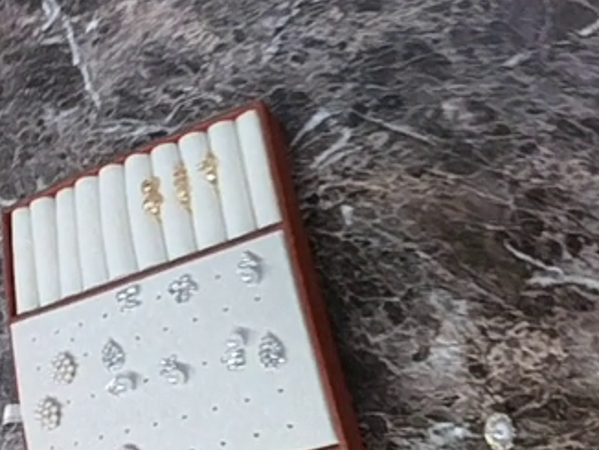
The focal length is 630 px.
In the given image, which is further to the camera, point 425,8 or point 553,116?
point 425,8

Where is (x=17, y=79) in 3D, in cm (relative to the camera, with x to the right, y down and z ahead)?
(-18.4, -8.9, 37.3)

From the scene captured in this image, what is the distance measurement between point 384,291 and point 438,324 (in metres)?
0.03

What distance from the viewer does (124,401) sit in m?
0.26

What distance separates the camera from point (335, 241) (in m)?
0.27

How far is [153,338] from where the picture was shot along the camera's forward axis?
0.857 ft

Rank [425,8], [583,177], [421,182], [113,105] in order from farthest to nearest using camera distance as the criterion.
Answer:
[113,105] > [425,8] > [421,182] > [583,177]

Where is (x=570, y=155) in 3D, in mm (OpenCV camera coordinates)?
(114, -29, 247)

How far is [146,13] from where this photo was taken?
1.147 feet

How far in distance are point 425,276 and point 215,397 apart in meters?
0.10

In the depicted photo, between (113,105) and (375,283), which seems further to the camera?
(113,105)

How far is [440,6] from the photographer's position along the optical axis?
287 mm

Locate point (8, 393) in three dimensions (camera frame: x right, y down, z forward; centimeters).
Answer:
(-15.8, 9.1, 30.8)

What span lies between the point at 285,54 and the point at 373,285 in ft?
0.41

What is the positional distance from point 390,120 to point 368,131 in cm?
1.1

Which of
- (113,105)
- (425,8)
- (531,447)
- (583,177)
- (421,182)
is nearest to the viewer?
(531,447)

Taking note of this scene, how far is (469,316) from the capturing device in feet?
0.80

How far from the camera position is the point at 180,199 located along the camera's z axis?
0.28 metres

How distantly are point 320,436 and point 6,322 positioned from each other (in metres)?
0.19

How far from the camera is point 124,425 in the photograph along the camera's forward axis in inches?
10.02

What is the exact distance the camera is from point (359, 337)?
256 millimetres

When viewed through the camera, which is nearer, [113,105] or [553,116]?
[553,116]
